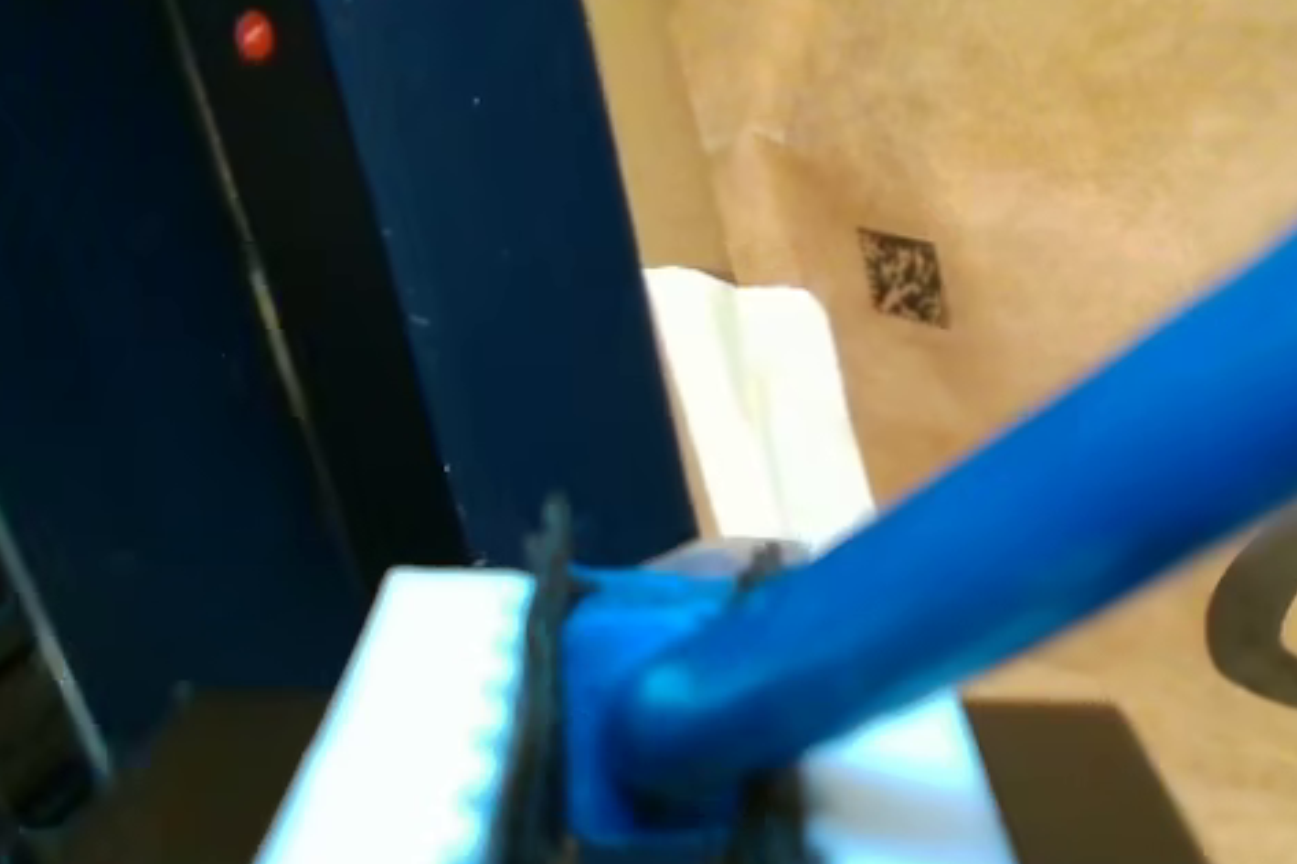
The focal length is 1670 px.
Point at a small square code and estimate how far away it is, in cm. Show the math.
Pixel: (903, 278)
Edges: (896, 233), (911, 323)
Size in the image = sqrt((911 - 896)^2 + (323 - 233)^2) = 91 px
Actual size: about 1.8 cm
Depth = focal length * actual size / size in the image = 1670 * 1.8 / 91 = 33.0 cm
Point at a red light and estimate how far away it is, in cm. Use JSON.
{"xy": [253, 34], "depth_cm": 42.8}
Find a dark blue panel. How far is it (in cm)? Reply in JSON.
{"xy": [489, 283], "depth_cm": 45.0}
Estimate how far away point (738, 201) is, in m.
0.344
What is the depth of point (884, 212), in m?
0.323
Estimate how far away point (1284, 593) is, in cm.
33.4
